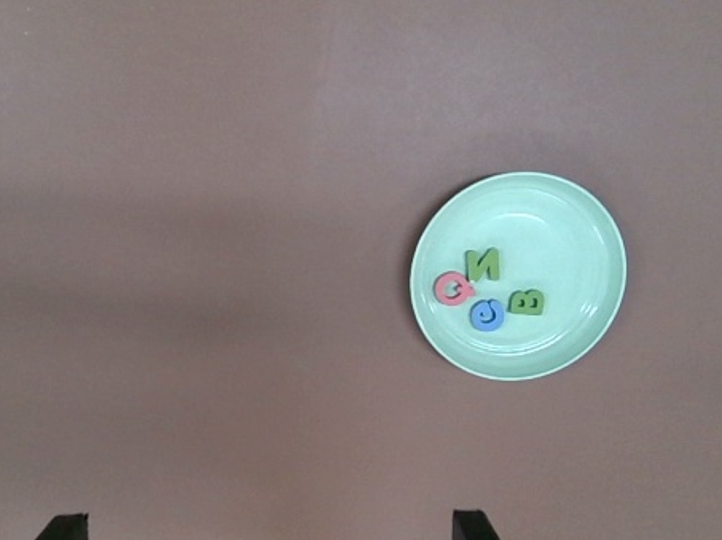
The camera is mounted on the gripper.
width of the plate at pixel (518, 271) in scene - 0.20 meters
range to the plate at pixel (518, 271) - 0.59 meters
